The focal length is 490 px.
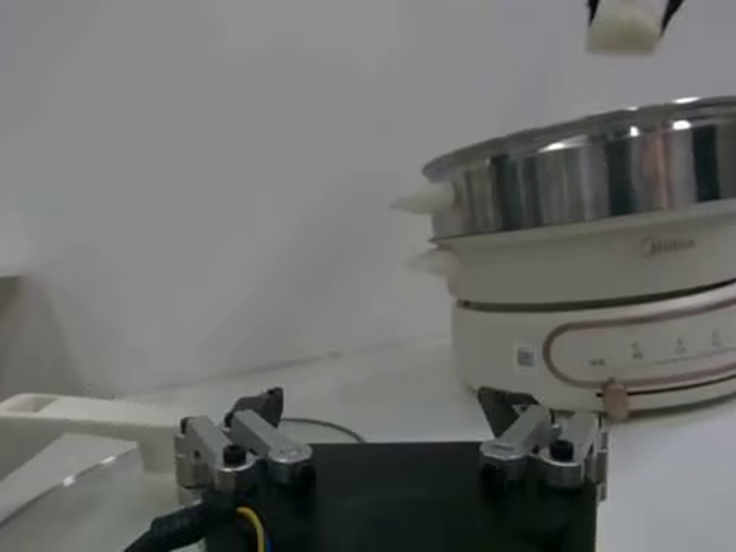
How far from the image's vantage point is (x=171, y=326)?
0.721 m

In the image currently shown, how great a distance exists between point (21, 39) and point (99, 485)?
601 mm

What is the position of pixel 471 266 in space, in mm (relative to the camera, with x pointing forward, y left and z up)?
(431, -90, 8)

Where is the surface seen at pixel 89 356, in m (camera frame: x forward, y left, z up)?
(0.713, 0.412, -0.118)

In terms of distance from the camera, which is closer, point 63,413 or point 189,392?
point 63,413

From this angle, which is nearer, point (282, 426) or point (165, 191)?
point (282, 426)

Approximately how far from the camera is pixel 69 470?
462 mm

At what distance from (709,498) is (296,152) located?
0.609 meters

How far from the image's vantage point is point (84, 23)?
25.85 inches

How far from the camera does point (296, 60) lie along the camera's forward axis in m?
0.696

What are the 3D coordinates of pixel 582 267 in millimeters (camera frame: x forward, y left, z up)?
(365, -158, 6)

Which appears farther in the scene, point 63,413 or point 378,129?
point 378,129

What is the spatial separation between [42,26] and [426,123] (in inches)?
21.35

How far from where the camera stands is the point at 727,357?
351 millimetres

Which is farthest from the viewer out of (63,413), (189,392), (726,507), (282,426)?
(189,392)

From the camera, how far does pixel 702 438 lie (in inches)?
12.79

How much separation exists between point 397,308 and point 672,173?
0.460 m

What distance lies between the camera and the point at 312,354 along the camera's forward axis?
74.7cm

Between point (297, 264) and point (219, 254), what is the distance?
11.4cm

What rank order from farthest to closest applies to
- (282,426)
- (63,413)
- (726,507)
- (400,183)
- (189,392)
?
(400,183), (189,392), (282,426), (63,413), (726,507)

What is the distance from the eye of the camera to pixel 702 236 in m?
0.349

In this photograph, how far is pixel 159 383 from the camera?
730 mm

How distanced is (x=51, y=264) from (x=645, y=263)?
2.408ft
